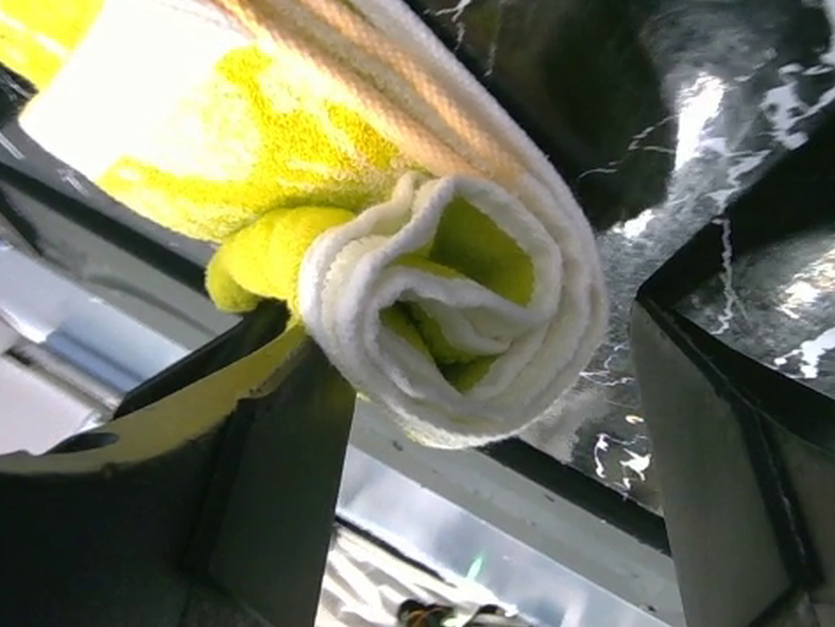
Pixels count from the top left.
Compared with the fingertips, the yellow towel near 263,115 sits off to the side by 4 centimeters left.
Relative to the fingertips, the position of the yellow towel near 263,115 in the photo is higher.
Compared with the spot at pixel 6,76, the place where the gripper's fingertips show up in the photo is lower.
